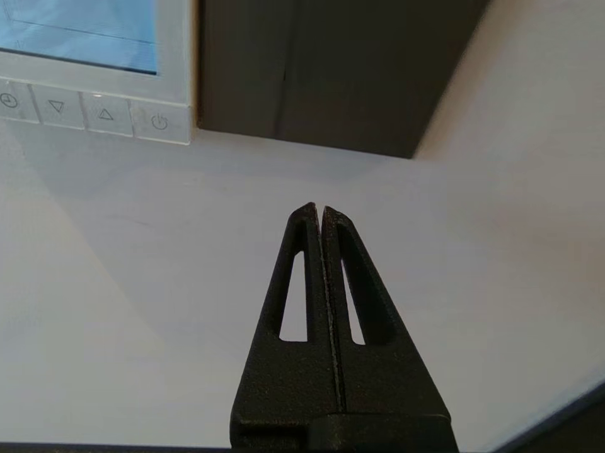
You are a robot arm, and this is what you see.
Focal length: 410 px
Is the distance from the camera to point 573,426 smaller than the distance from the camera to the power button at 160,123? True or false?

false

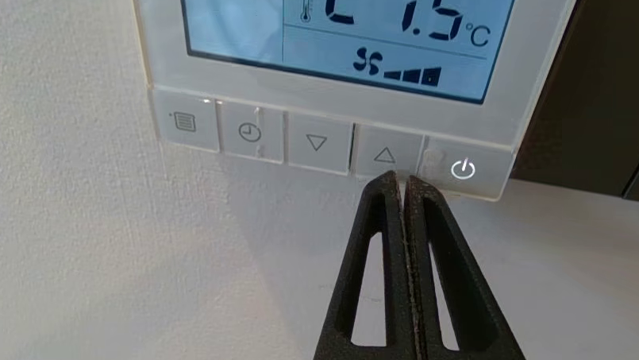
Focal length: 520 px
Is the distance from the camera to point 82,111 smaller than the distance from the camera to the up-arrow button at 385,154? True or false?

false

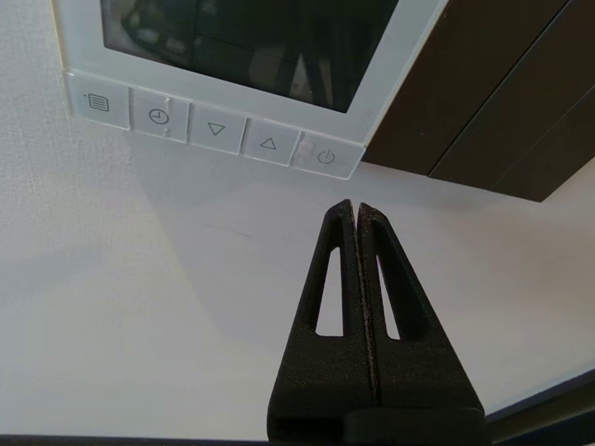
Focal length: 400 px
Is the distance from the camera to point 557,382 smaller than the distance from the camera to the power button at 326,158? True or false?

false

